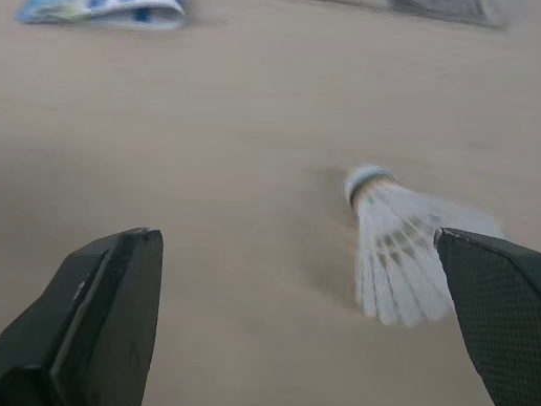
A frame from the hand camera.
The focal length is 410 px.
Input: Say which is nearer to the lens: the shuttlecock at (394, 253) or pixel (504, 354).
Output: Pixel (504, 354) is nearer the lens.
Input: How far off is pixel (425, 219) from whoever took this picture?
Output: 20.5 centimetres or so.
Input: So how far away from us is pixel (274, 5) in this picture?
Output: 38.7 centimetres.
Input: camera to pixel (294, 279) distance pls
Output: Depth: 18.1 centimetres.
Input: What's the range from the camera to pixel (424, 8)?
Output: Pixel (424, 8) sits about 41.6 centimetres away.
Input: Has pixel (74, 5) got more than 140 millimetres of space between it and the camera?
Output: Yes.
